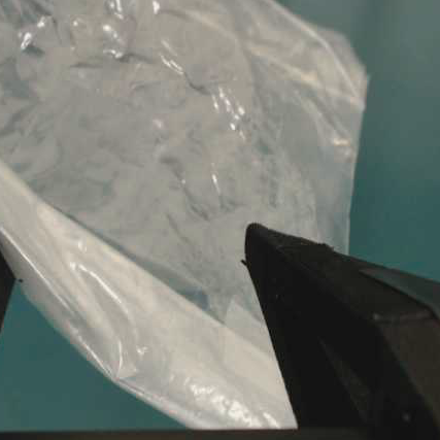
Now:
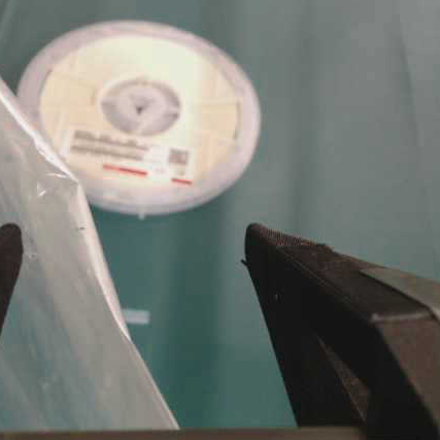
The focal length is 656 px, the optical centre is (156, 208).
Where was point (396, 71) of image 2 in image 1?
out of view
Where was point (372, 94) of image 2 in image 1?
out of view
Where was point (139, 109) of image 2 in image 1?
out of view
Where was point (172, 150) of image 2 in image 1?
out of view
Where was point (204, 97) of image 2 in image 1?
out of view
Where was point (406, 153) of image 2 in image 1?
out of view
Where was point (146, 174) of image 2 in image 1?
out of view
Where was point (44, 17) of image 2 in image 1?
out of view
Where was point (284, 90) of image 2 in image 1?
out of view
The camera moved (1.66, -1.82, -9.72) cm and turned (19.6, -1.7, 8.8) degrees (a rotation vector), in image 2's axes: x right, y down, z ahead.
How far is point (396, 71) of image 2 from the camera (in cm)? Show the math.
Same point in image 1: out of view, so can't triangulate
Depth by eye ≈ 50.7 cm
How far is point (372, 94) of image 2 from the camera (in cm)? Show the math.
Same point in image 1: out of view, so can't triangulate
Depth by eye ≈ 49.2 cm
